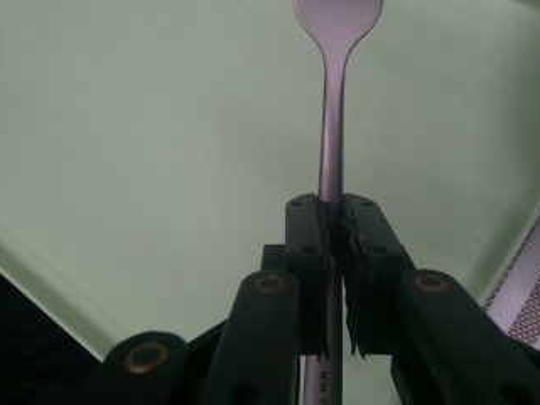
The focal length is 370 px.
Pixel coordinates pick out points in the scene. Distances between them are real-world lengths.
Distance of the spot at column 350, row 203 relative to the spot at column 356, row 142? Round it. 9 cm
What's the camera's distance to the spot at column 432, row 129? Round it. 17 cm
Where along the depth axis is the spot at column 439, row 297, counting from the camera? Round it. 6 cm
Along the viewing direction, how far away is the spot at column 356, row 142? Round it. 18 cm
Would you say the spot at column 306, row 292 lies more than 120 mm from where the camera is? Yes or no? no
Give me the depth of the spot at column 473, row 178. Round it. 16 cm
